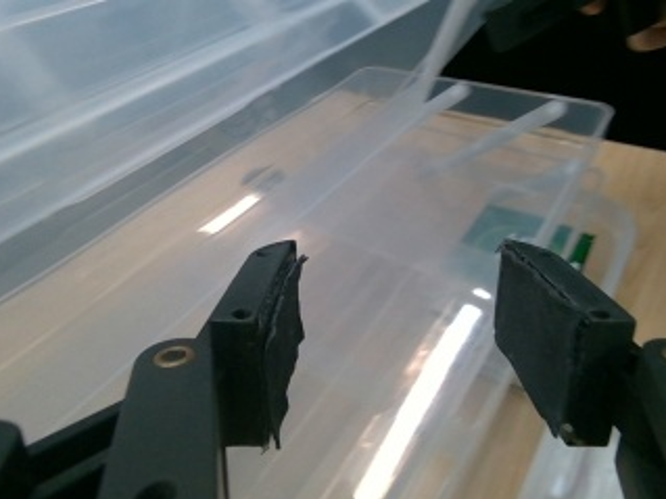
In the real scene, the surface at (596, 316) and the surface at (435, 333) are separated by 0.281 m, point to point.
The range from the camera to the surface at (596, 316) is 0.069 m.
The surface at (351, 318) is at a depth of 0.364 m.
Comparing how far the surface at (458, 435) and the surface at (447, 289) are from the camera, the nearer is the surface at (458, 435).
The depth at the surface at (318, 353) is 0.342 m.
